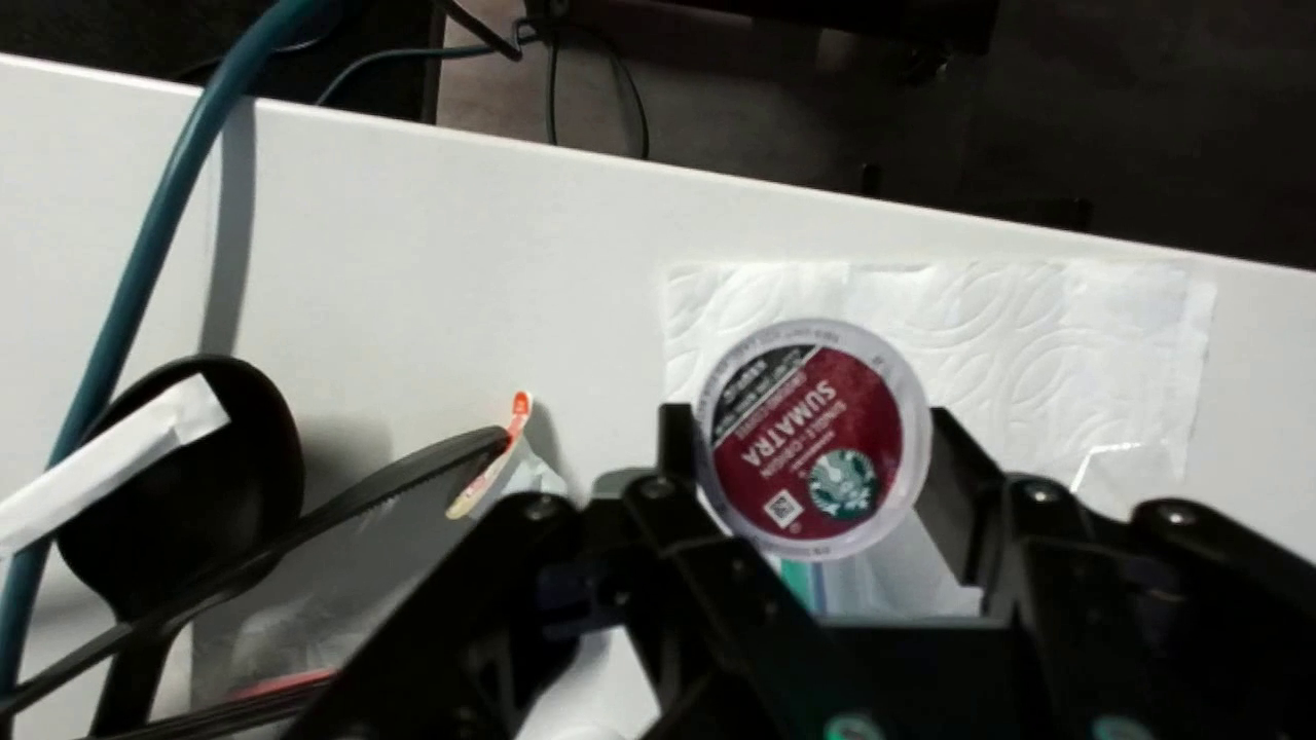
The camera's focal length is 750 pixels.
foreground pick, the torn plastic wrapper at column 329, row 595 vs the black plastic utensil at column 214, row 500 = black plastic utensil
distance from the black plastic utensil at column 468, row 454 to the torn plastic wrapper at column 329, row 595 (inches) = 3
